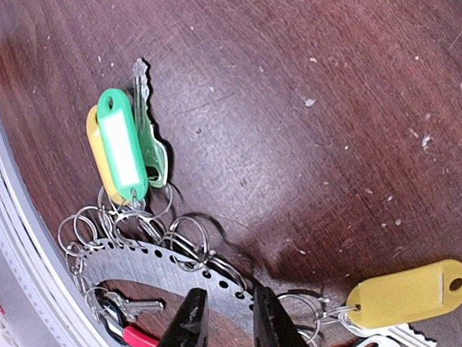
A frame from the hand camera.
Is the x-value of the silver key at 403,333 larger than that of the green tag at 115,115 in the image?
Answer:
Yes
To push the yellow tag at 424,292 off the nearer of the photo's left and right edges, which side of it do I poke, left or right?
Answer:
Left
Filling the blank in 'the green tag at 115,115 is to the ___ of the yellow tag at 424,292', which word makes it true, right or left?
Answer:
Left
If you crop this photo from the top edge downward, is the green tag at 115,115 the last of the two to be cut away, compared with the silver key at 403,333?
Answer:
No
